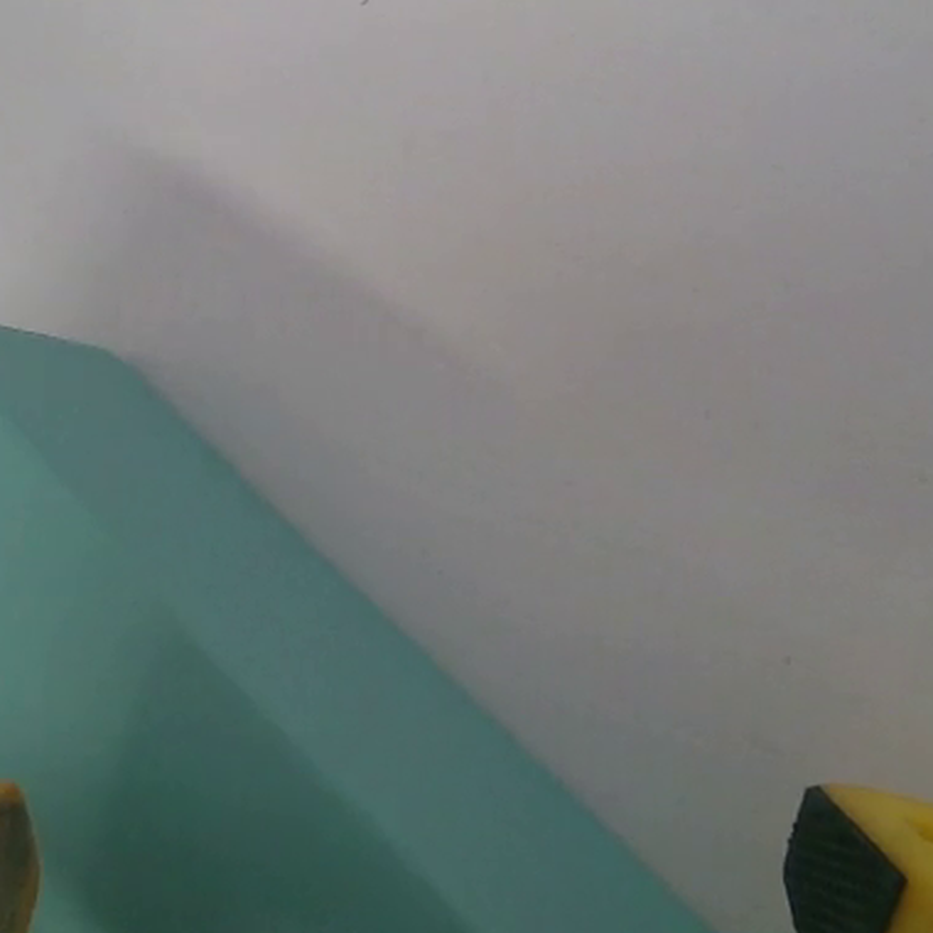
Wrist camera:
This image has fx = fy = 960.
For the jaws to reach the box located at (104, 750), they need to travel 3.4 centimeters to the left, 0.0 centimeters up and 1.2 centimeters forward.
